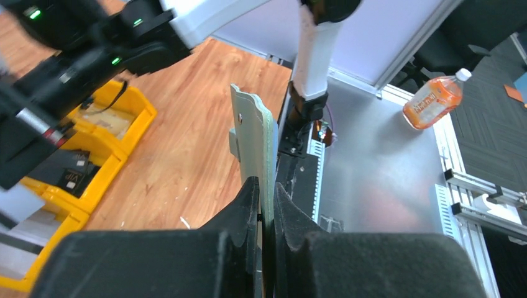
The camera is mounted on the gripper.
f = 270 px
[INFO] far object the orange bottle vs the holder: orange bottle
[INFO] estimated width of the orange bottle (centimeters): 10.4
